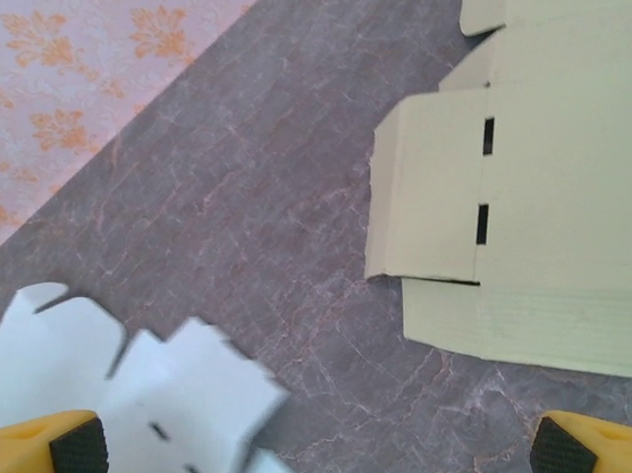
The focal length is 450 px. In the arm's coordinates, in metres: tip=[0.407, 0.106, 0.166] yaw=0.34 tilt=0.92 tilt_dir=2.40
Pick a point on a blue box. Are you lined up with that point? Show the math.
Blue box: at (142, 449)
Where the gripper would land if it went straight down: (480, 419)
Gap right in the picture ≈ -0.238 m
Gap up in the picture ≈ -0.021 m
Picture right, in the arm's axes = (cos(yaw), sin(yaw)) = (cos(0.34), sin(0.34)) = (0.943, 0.333)
Picture up, in the arm's axes = (-sin(yaw), cos(yaw)) = (-0.333, 0.943)
Move = gap right · picture right + gap up · picture up = -0.238 · (0.943, 0.333) + (-0.021) · (-0.333, 0.943) = (-0.217, -0.099) m
New position = tip + move = (0.407, 0.106) + (-0.217, -0.099) = (0.190, 0.007) m
Distance to move = √((-0.217)² + (-0.099)²) = 0.239 m
Lined up (within 0.02 m)? 0.239 ≥ 0.02, so no
